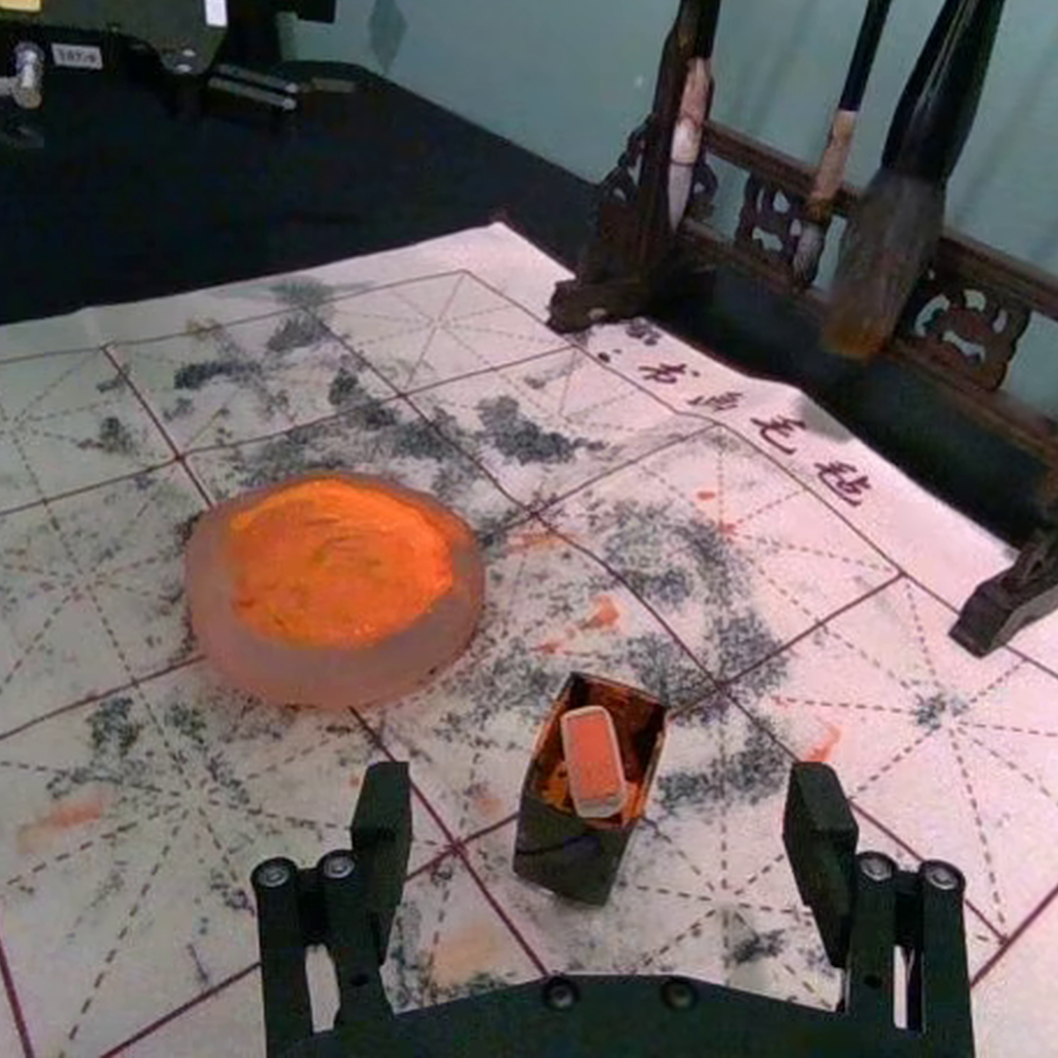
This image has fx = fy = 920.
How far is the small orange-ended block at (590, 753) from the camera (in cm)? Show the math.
Actual size ≈ 2.2 cm
Endpoints: (582, 710), (604, 819)
Size in the image = √((604 - 582)² + (819 - 710)²) = 111 px
Distance = focal length × actual size / size in the image = 920 × 2.2 / 111 = 18.2 cm
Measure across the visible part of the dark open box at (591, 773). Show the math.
Actual size ≈ 5.6 cm
Endpoints: (552, 893), (621, 684)
Size in the image = √((621 - 552)² + (893 - 684)²) = 220 px
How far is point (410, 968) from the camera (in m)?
0.21
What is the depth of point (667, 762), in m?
0.26
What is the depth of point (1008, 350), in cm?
31.9
